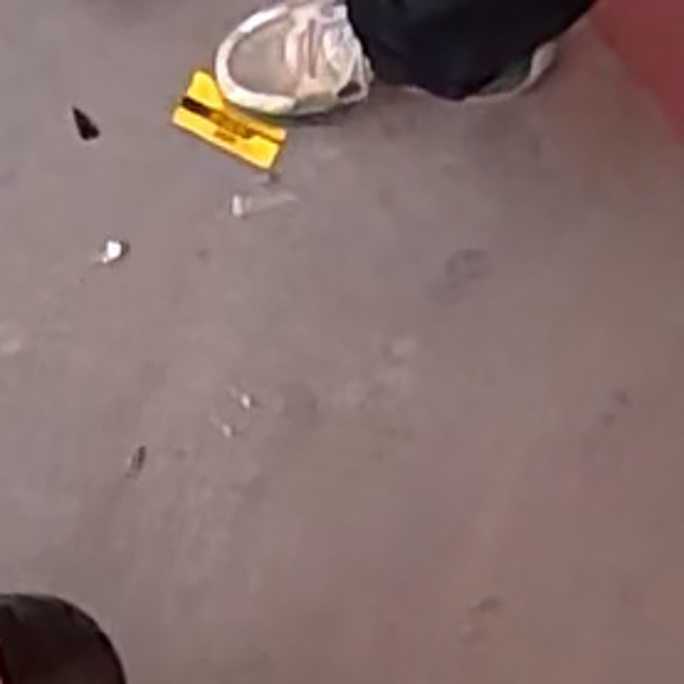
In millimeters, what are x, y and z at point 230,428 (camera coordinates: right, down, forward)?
(-84, 65, 1209)

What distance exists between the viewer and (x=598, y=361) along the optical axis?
1.200 m

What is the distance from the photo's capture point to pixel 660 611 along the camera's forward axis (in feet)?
3.877

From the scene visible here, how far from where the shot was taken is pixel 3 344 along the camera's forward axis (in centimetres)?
122.7

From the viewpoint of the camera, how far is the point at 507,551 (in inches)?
47.09

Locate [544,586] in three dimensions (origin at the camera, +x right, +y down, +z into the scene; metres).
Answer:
(0.149, 0.180, 1.191)

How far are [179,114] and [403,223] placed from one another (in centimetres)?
19.2

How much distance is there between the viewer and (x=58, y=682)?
3.300 feet

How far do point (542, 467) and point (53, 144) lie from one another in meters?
0.450

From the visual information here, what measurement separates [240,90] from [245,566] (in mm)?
360

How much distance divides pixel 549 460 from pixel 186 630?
29.8cm

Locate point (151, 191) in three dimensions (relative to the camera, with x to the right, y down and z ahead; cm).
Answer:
(-14.8, -11.7, 124.0)

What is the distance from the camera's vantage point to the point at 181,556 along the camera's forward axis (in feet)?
3.939

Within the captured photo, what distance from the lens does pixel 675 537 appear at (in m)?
1.185

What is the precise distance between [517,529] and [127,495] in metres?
0.293

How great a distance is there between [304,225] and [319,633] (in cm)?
30.7

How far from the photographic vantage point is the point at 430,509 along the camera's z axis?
1.203m

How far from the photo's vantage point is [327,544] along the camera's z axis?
120.6 cm
